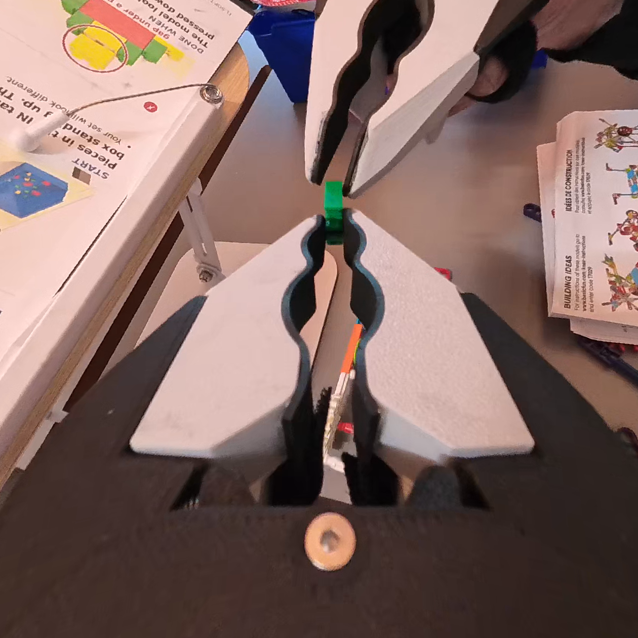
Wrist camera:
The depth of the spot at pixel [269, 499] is 28.0 cm.
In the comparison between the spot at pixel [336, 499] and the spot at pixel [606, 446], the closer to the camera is the spot at pixel [606, 446].
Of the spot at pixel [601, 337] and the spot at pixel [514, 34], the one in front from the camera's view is the spot at pixel [514, 34].
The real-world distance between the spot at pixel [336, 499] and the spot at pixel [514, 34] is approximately 26.4 cm.
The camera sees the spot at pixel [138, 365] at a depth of 8.1 cm.
